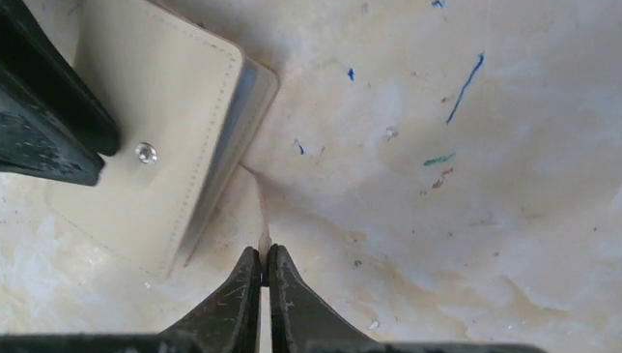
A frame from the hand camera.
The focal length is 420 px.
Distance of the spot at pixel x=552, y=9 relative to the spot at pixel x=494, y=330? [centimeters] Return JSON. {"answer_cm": 11.8}
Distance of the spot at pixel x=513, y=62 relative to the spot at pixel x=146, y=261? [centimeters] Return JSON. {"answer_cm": 15.5}
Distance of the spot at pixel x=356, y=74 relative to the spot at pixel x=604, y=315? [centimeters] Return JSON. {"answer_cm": 12.7}
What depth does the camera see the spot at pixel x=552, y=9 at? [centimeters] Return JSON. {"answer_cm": 13.5}
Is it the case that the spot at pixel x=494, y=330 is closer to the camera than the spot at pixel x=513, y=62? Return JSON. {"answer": false}
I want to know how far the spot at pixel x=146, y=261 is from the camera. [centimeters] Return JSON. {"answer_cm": 16.9}
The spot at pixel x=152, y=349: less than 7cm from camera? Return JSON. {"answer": true}
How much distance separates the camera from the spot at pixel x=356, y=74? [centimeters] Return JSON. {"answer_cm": 15.4}
